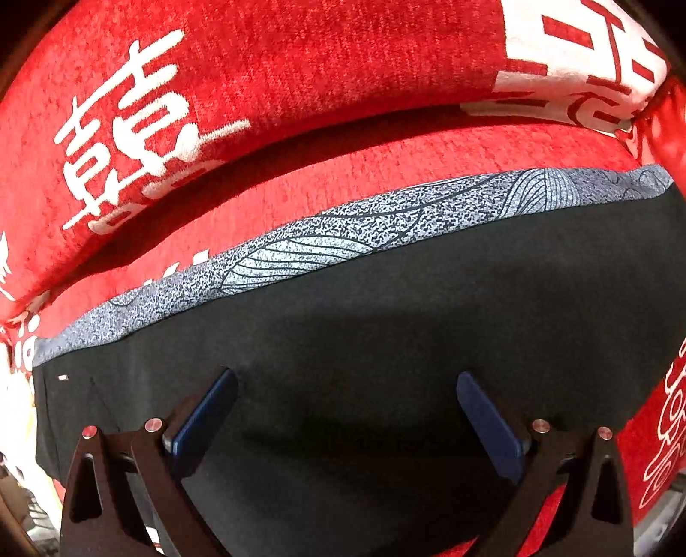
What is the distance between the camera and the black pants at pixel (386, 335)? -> Looks like 117 millimeters.
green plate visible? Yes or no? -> no
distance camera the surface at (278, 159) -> It's about 157 millimeters away.
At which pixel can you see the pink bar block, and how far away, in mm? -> I can't answer that: there isn't a pink bar block in the photo.
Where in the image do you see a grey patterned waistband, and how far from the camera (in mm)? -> (343, 240), 130 millimeters
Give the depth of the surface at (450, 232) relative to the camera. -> About 127 millimeters.
